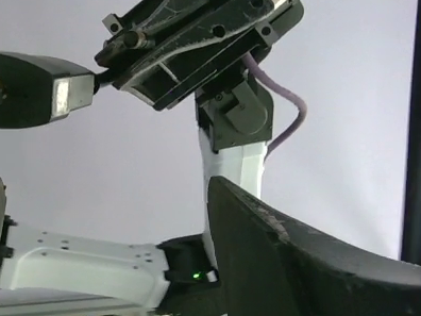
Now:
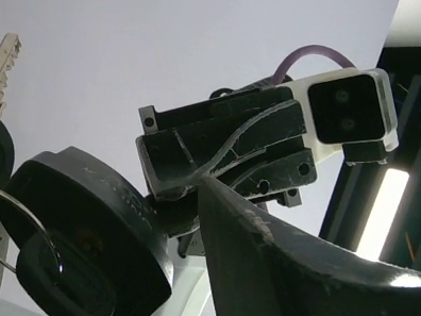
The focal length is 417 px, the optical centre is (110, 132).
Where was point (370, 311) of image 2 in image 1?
on the gripper
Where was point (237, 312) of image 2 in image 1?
on the gripper
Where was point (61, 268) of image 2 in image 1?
moved
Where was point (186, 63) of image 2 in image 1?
out of view
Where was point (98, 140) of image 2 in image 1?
hidden
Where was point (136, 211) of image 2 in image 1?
moved
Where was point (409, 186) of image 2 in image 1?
out of view
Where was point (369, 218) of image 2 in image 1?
out of view
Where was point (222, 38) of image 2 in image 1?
out of view
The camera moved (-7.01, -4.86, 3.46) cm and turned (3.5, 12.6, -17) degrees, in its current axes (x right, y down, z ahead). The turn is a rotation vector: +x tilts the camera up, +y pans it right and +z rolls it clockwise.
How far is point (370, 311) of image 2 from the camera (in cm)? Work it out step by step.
Match in image 1: it moves with the camera, so can't triangulate
Depth by eye ~ 4.8 cm
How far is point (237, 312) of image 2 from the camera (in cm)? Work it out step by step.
Match in image 1: it moves with the camera, so can't triangulate
Depth by eye ~ 9.7 cm
